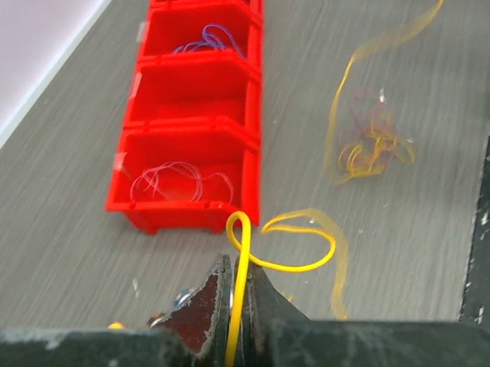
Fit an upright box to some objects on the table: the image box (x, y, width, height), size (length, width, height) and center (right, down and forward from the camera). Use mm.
1. red plastic bin: [106, 121, 154, 113], [176, 125, 78], [-70, 0, 506] mm

